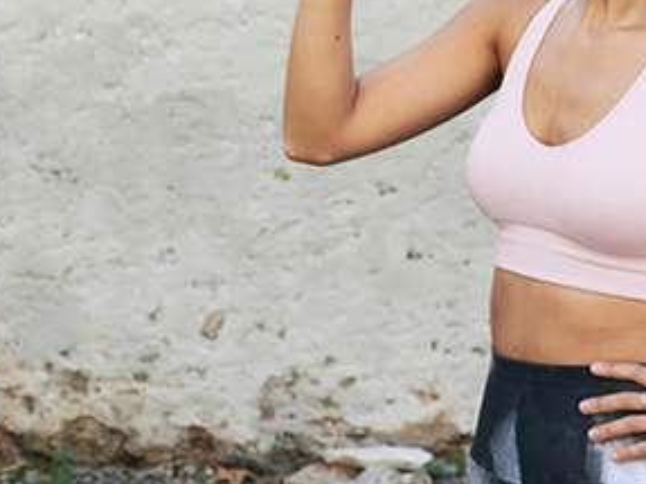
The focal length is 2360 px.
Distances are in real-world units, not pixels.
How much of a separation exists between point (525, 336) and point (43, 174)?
309 cm

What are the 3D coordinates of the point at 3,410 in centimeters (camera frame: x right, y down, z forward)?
(-81, 43, 601)

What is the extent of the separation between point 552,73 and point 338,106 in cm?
34

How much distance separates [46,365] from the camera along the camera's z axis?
5.98 meters

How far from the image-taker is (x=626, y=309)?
2.88 meters

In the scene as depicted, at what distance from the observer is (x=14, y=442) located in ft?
19.8

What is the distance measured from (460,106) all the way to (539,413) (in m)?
0.51

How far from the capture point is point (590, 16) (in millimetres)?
2983

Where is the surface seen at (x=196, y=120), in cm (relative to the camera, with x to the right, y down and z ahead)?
(-31, -30, 585)

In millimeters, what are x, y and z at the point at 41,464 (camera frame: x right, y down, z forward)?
(-720, 569, 6058)

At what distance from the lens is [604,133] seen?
9.22 feet

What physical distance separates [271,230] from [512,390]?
2.99 m

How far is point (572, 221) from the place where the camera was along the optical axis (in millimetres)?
2830

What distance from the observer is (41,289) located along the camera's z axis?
5930 millimetres

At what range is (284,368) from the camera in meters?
6.00

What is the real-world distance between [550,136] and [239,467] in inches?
129

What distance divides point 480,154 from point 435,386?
3.12 metres

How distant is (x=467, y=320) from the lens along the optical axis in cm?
598
